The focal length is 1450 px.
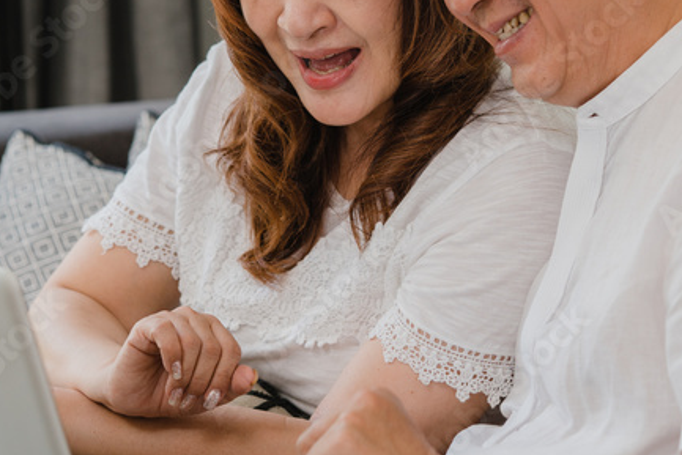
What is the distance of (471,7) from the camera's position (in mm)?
1225

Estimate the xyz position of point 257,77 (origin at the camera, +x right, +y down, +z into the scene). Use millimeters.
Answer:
(-93, -167, 1618)

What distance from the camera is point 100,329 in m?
1.63

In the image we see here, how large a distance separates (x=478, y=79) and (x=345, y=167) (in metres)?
0.19

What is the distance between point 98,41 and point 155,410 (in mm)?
1642

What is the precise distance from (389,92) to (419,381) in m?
0.33

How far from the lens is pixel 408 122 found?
1.50 metres

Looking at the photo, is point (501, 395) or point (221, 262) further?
point (221, 262)

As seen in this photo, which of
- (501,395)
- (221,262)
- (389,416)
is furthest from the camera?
(221,262)

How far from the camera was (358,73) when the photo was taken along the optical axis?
4.86 ft

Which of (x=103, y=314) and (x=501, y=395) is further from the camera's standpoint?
(x=103, y=314)

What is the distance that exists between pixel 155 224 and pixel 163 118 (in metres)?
0.14

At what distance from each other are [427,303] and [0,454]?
0.47 meters

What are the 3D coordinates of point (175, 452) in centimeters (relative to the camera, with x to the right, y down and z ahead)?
(-16, 22, 142)

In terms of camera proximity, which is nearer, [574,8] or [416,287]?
[574,8]

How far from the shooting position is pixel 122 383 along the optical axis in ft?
4.55

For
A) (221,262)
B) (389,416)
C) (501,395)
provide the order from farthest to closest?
(221,262) → (501,395) → (389,416)

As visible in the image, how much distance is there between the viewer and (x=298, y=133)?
5.22ft

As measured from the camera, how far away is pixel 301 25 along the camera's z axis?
1.46 metres

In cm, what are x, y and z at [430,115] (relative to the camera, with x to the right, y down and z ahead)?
(9, -11, 148)

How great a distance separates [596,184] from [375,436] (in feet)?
0.96

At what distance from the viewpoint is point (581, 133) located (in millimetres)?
1221

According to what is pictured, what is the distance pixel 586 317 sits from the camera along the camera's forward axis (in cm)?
112
